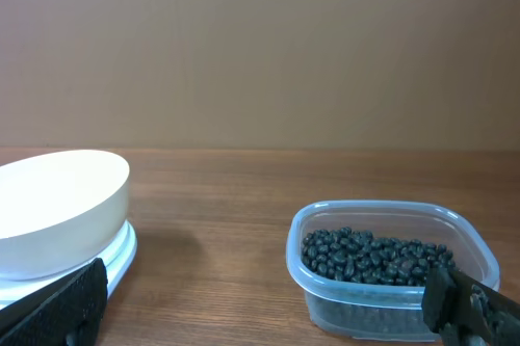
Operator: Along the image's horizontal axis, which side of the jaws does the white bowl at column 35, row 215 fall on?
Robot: left
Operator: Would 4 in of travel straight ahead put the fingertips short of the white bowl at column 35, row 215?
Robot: yes
